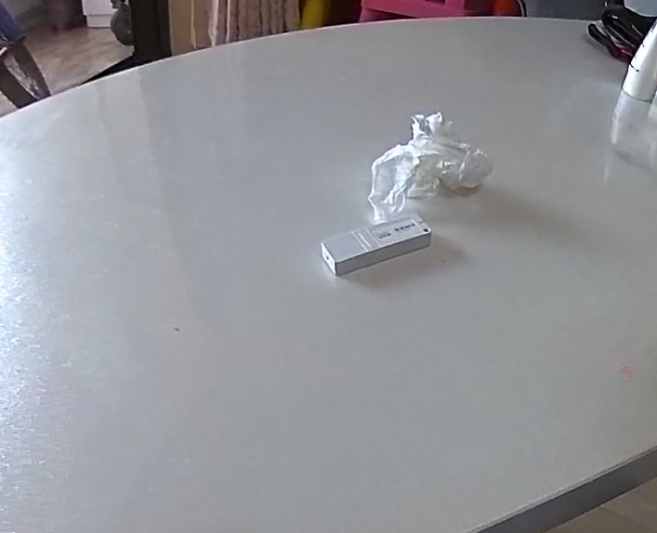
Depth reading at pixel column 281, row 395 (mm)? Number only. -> 246
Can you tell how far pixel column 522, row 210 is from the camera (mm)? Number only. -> 337
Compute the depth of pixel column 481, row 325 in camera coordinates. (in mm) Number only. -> 268
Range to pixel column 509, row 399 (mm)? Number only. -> 234
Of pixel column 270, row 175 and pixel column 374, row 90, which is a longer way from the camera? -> pixel column 374, row 90
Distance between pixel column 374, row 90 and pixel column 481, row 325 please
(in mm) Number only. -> 269
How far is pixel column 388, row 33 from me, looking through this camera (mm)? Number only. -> 576
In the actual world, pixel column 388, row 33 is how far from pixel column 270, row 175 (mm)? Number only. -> 290
